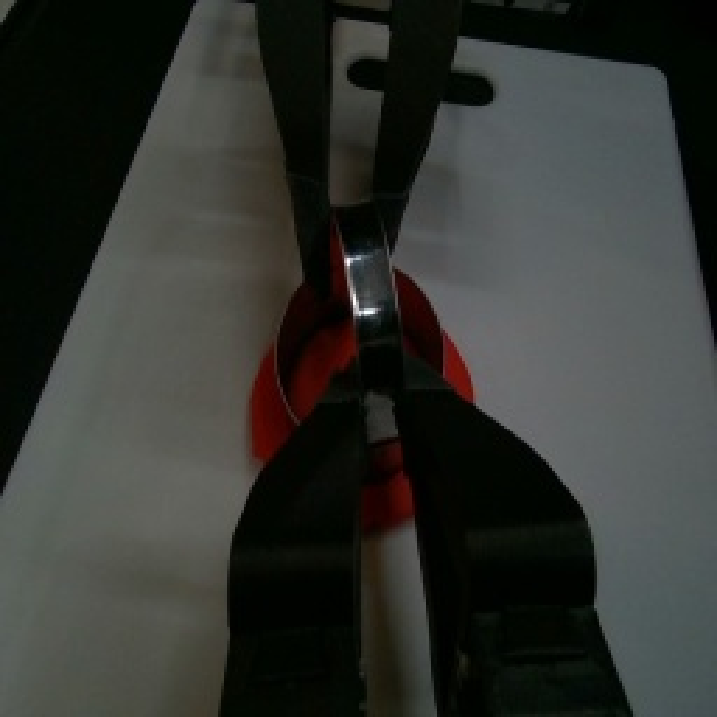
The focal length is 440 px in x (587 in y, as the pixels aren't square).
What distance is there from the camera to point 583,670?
0.06m

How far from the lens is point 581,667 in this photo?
6.5cm

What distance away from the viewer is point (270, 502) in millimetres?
82

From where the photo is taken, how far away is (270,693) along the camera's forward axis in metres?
0.06

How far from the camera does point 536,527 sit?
73 mm

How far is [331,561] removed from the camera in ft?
0.23

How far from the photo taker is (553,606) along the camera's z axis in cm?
7.1

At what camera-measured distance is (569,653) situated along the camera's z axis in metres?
0.07

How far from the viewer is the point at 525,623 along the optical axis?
69 mm
